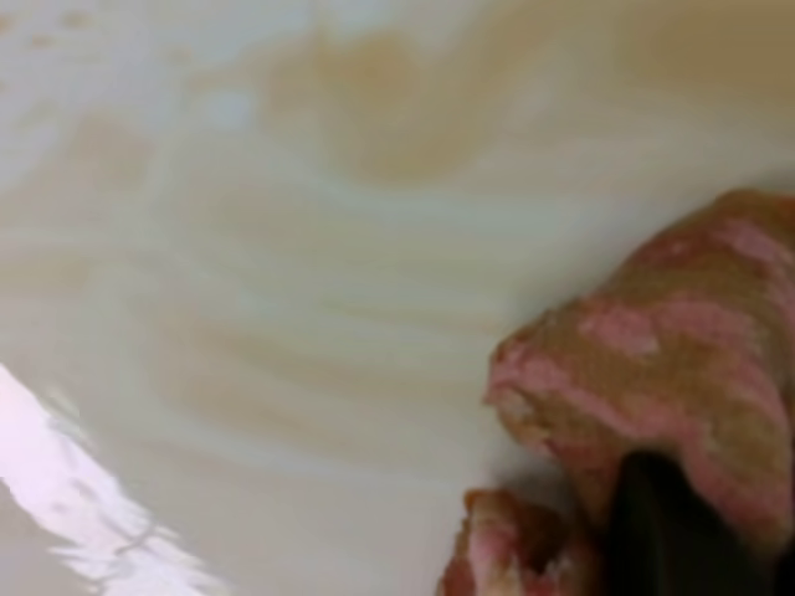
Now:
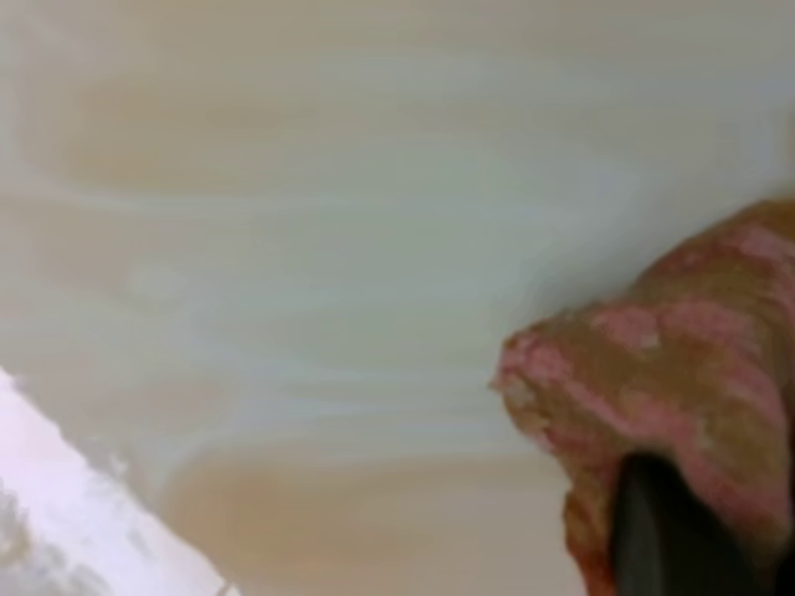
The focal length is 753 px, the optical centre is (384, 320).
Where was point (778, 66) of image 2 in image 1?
out of view
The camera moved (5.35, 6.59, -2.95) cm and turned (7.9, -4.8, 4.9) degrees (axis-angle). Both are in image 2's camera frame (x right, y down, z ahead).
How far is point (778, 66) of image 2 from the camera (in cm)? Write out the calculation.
Match in image 1: out of view, so can't triangulate
Estimated depth ≈ 13.4 cm
